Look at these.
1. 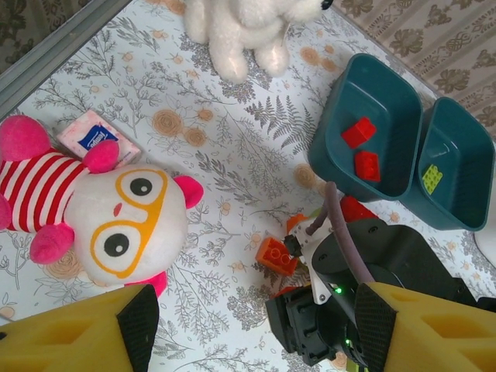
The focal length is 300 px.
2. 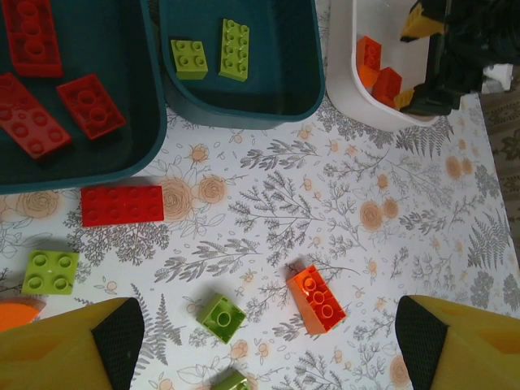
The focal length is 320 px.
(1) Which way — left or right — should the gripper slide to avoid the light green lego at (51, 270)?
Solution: Right.
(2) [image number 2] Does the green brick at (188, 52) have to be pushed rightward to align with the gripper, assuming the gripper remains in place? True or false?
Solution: True.
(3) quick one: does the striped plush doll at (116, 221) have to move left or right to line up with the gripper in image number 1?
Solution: Right.
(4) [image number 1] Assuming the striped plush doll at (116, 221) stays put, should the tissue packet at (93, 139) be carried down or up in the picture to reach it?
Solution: Down.
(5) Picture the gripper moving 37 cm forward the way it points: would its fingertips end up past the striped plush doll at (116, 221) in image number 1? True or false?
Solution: True.
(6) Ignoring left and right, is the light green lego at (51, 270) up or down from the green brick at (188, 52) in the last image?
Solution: Down.
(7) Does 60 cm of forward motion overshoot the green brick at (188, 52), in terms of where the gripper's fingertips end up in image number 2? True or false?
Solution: True.
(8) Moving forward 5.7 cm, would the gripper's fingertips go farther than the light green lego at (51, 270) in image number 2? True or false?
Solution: False.
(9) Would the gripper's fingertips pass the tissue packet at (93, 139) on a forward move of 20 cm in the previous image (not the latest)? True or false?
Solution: False.
